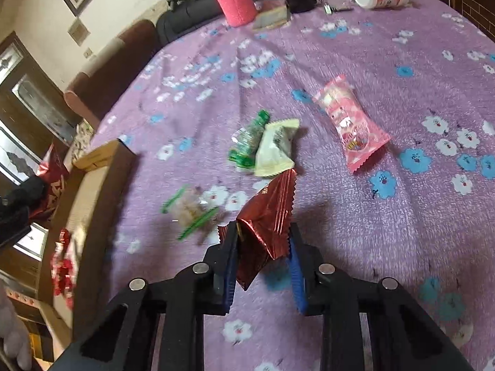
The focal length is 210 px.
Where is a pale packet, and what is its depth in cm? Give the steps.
Pixel: (276, 148)
Edges: (259, 145), (292, 149)
Size in the image = sqrt((292 - 259)**2 + (149 - 145)**2) = 33 px
Real size ~ 2.8 cm
Distance = focal length * real size / size in the image = 210 * 2.8 / 33 = 17.8 cm
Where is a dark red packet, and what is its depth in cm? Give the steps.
Pixel: (267, 210)
Edges: (237, 226), (288, 231)
Size in the image = sqrt((288 - 237)**2 + (231 - 226)**2) = 51 px
Real size ~ 2.8 cm
Distance = focal length * real size / size in the image = 210 * 2.8 / 51 = 11.5 cm
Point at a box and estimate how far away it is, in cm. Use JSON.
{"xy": [91, 183], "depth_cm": 29.6}
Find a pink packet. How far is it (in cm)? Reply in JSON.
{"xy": [350, 128], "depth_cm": 14.8}
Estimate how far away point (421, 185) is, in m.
0.122
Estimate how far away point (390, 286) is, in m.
0.062
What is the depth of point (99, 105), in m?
1.045
